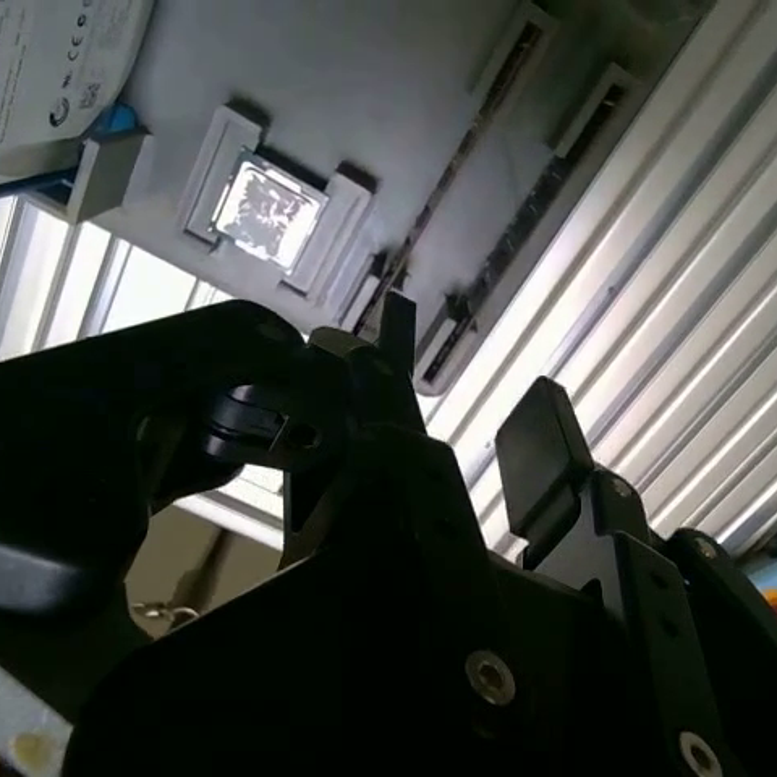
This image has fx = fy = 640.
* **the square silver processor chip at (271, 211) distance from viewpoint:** 25.1cm
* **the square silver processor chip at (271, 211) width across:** 3.6cm
